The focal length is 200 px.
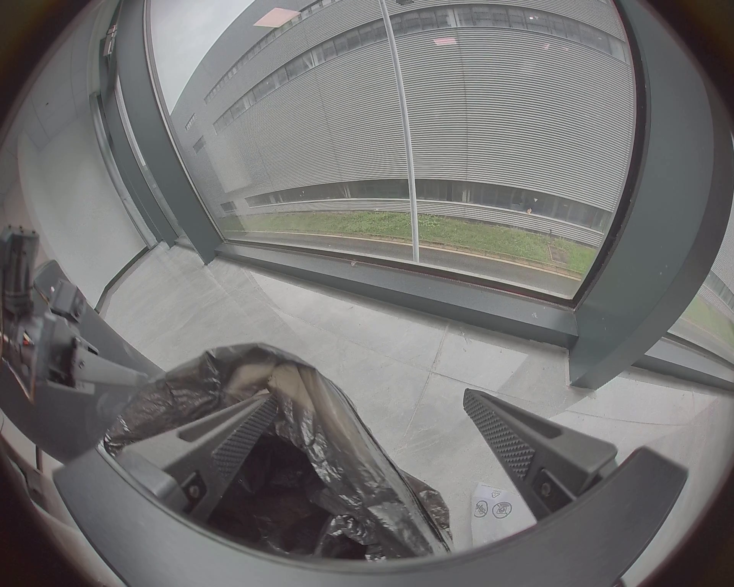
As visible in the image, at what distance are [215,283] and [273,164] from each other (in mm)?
546

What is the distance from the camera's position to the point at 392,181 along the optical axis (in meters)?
0.35

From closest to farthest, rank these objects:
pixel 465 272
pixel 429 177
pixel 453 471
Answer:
pixel 453 471 < pixel 429 177 < pixel 465 272

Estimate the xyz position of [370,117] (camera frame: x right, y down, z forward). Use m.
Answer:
(0.006, -0.303, 0.269)

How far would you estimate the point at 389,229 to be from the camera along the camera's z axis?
425mm

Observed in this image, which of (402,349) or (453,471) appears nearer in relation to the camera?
(453,471)

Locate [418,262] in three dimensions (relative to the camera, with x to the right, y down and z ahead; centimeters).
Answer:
(11.8, -7.4, 44.3)

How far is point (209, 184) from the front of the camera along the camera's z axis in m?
0.61

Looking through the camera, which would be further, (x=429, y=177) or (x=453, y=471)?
(x=429, y=177)

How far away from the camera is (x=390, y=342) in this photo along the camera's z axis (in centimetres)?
38.6

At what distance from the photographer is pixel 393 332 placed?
40.1cm

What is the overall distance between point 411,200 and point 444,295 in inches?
7.77

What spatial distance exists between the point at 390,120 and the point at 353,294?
0.38 m

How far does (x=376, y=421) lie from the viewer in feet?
0.94

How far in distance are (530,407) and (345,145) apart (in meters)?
0.57

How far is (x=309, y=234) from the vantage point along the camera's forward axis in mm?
556

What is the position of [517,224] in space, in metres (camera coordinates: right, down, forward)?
(0.271, -0.127, 0.294)

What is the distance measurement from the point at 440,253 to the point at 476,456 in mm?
372

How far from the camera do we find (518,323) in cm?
30.9

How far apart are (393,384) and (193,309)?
30.09 inches

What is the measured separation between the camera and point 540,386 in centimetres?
25.6

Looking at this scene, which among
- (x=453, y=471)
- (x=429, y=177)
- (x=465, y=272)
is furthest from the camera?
(x=465, y=272)

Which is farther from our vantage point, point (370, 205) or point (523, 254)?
point (370, 205)
